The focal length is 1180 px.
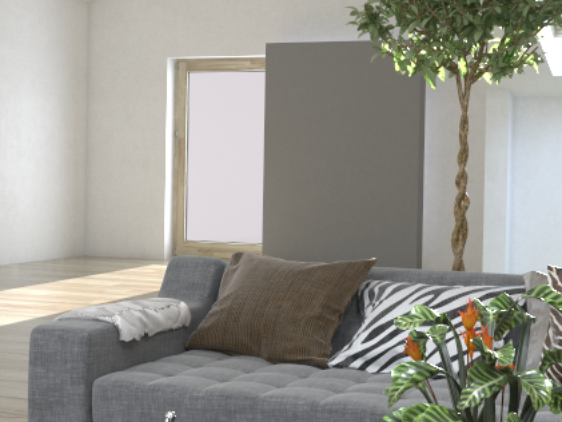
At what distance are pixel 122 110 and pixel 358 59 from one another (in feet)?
9.41

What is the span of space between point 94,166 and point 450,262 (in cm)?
412

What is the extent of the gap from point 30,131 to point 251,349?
8.74m

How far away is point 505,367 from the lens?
1962 mm

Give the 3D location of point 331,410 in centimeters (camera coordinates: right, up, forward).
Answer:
(13, -52, 307)

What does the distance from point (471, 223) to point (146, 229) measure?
3.57 meters

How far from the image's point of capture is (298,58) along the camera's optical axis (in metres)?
11.6

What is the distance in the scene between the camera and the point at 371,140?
37.2 feet

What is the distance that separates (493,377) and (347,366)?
5.26 feet

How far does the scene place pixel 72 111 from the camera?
12.7m

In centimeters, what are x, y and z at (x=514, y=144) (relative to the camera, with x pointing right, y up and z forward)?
(204, 58, 1028)

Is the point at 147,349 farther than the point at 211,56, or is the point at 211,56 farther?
the point at 211,56

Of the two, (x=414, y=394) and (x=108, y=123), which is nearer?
(x=414, y=394)

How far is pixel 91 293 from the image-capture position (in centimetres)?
928

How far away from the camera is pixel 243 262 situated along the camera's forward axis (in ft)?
13.0

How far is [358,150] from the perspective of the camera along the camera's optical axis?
449 inches

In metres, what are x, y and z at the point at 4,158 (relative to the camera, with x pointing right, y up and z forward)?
(-2.71, 0.52, 11.67)

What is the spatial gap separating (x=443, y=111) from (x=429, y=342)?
812 cm

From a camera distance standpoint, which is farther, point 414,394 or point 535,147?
point 535,147

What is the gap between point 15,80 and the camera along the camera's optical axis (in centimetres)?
1178

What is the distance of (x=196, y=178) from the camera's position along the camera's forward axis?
12713 mm

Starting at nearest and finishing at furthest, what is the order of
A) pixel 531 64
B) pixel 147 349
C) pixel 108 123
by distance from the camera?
pixel 147 349 → pixel 531 64 → pixel 108 123

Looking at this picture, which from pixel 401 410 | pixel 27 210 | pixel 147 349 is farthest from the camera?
pixel 27 210
